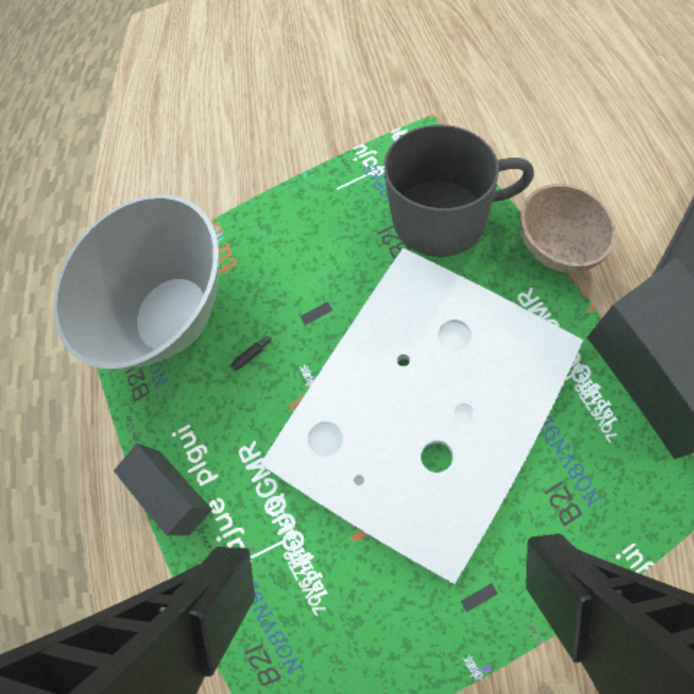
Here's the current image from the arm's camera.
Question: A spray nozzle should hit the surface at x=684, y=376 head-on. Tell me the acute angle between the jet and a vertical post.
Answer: 0°

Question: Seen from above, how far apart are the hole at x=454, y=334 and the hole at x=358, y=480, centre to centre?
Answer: 133 millimeters

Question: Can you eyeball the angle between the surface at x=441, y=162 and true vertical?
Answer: 3°

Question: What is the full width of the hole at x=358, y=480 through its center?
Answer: 8 millimeters

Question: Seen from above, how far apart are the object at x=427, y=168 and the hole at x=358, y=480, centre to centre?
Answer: 239 millimeters

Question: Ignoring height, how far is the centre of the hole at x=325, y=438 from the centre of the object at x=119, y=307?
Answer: 184 millimeters

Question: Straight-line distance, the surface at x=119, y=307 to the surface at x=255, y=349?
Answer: 138 millimeters

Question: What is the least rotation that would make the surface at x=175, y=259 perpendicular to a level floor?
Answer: 30°

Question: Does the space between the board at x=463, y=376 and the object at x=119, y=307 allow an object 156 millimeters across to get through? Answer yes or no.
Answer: no

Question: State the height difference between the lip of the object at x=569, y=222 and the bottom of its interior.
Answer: 29 millimeters

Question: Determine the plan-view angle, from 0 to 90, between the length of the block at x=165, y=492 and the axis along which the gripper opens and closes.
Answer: 43°

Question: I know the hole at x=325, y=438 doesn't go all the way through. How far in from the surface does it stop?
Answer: 4 millimeters

